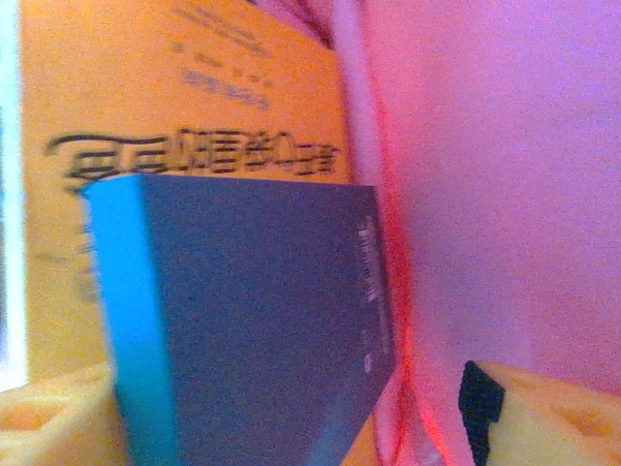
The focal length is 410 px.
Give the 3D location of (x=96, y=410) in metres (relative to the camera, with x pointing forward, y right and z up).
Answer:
(0.068, -0.036, -0.030)

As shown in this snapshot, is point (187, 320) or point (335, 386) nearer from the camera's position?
point (187, 320)

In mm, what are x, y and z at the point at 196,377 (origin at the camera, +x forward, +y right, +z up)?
(75, -21, -27)

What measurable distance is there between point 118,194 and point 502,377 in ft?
0.264

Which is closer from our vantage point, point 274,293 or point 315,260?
point 274,293

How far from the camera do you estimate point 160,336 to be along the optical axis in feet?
0.231

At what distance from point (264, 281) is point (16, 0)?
8.8 cm

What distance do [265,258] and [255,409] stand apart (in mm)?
34

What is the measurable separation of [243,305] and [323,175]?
94 mm

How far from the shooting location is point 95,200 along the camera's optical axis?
72 mm

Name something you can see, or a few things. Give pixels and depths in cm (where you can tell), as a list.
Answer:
- blue-grey book (253, 321): 9.2 cm
- yellow book (181, 103)

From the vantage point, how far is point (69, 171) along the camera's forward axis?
10.0cm

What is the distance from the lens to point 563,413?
7.0 cm

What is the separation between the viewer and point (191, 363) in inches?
2.95

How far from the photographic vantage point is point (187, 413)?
0.238ft

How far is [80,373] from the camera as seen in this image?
0.080m

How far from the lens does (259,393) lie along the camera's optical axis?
0.091 metres

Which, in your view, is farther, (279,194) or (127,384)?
(279,194)
